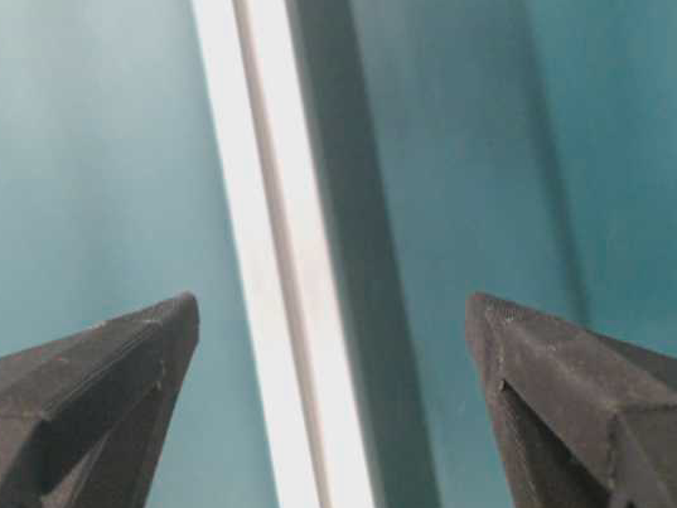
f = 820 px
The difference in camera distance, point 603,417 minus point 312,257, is -188 mm.
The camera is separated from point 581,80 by 328 mm.
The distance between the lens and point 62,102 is 342 mm.
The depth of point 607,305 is 318 mm.
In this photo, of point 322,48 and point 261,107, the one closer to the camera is point 261,107.
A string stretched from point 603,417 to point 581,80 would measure 262 mm.
